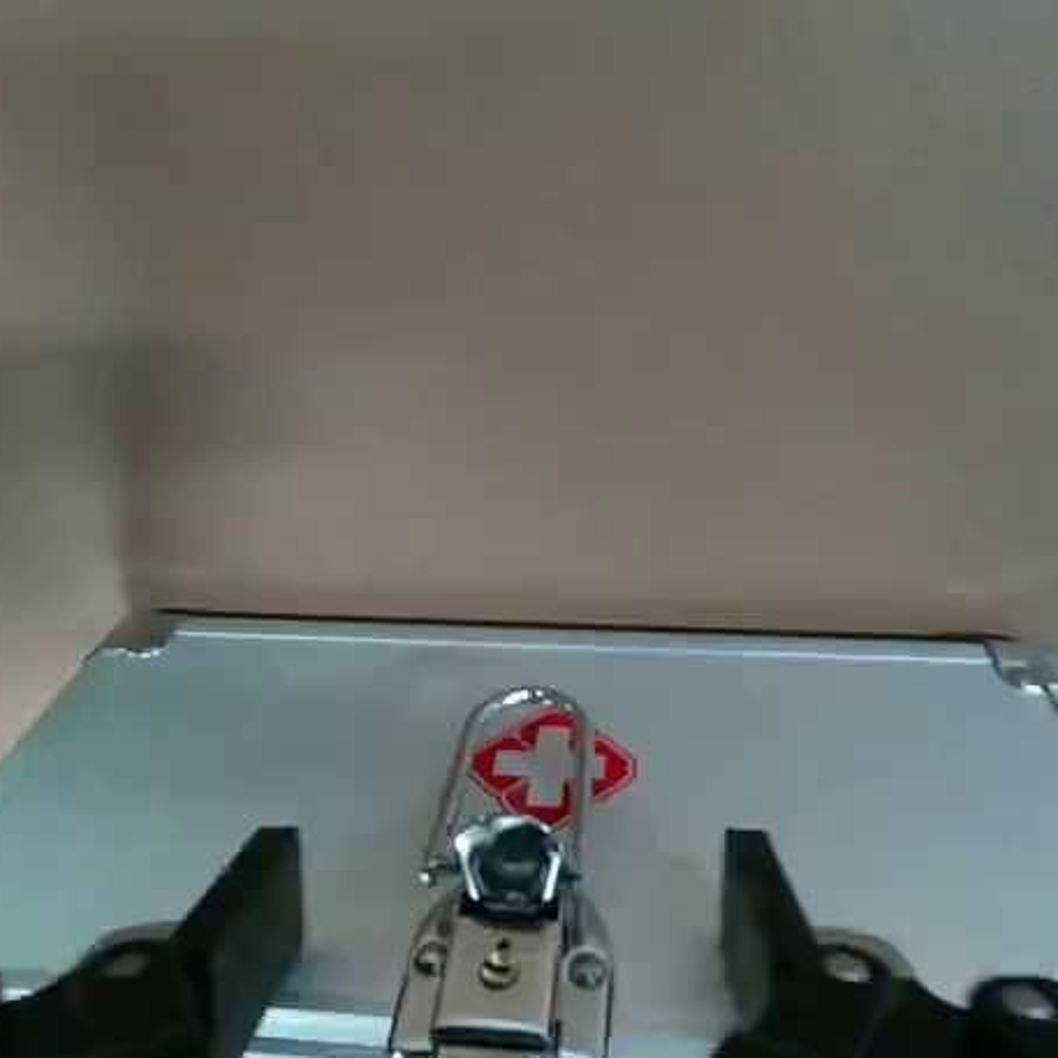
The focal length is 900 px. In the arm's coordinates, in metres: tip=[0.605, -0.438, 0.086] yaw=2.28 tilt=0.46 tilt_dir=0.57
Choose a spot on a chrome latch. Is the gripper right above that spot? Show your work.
Chrome latch: pixel (508, 973)
Going straight down, the gripper lands at: (514, 859)
Offset right in the image ~ 0.001 m
Offset up in the image ~ 0.002 m
Image right, in the arm's axes = (cos(yaw), sin(yaw)) = (cos(2.28), sin(2.28)) = (-0.651, 0.759)
Image up, in the arm's axes = (-sin(yaw), cos(yaw)) = (-0.759, -0.651)
Move = offset right * image right + offset up * image up = 0.001 * (-0.651, 0.759) + 0.002 * (-0.759, -0.651) = (-0.002, -0.001) m
Target = tip + move = (0.605, -0.438) + (-0.002, -0.001) = (0.603, -0.439) m
Distance to move = sqrt((-0.002)**2 + (-0.001)**2) = 0.002 m
Lined up (within 0.02 m)? 0.002 < 0.02, so yes
